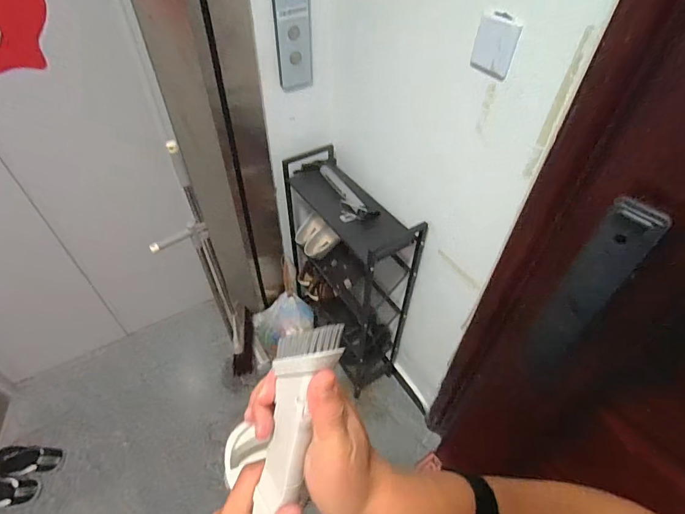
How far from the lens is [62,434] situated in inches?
56.23

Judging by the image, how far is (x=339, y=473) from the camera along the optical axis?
0.237 m

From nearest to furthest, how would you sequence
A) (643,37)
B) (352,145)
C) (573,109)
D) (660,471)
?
(643,37) < (573,109) < (660,471) < (352,145)

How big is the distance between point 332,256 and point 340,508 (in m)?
1.219

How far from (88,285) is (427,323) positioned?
1.425 meters

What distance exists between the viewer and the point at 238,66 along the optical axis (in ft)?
3.375

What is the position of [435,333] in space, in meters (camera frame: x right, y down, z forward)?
(0.301, 0.246, 1.223)

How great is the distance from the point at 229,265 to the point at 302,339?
43.0cm

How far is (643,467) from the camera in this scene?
0.713 metres

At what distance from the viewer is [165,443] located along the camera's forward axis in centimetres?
145.8

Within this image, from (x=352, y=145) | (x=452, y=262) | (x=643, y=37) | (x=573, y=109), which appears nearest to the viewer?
(x=643, y=37)

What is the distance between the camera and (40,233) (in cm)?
145.7

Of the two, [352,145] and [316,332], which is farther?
[316,332]

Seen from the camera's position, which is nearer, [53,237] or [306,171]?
[306,171]

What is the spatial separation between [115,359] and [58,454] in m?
0.412

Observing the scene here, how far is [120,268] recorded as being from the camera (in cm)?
170.3

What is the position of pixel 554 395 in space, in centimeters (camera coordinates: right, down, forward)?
(47.2, 30.8, 84.7)

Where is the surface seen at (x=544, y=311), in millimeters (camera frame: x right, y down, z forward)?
(430, 117, 807)

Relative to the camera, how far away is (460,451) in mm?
1186

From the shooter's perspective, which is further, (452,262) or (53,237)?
(53,237)

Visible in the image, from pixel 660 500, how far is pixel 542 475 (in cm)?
24.0

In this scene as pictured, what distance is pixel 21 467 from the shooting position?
4.461ft

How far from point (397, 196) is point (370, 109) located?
28.3cm
